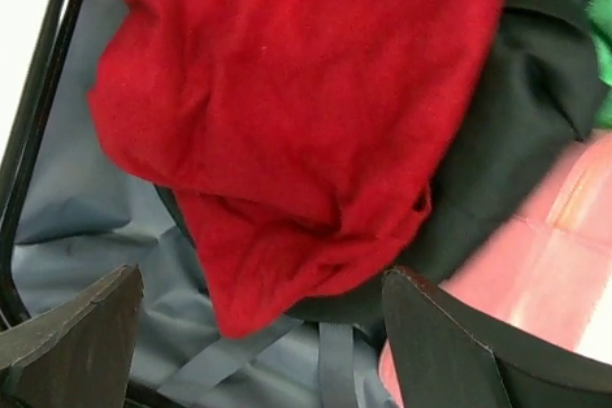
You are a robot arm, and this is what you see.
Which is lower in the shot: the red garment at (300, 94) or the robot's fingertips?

In the shot, the robot's fingertips appear lower than the red garment at (300, 94).

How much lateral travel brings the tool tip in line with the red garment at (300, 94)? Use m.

Should be 0.022 m to the right.

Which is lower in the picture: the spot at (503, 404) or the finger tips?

The spot at (503, 404) is lower in the picture.

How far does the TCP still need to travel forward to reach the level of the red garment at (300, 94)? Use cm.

16.2 cm forward.

